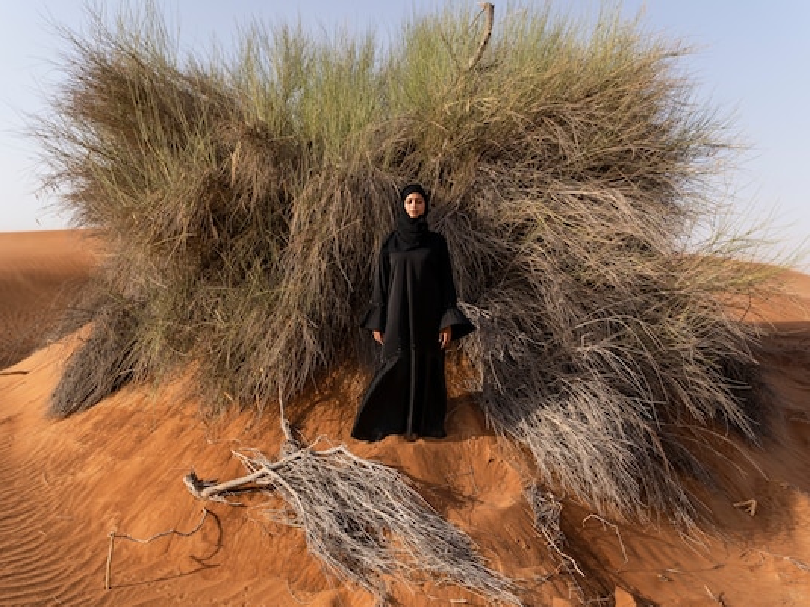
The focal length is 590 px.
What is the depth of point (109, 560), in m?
3.656
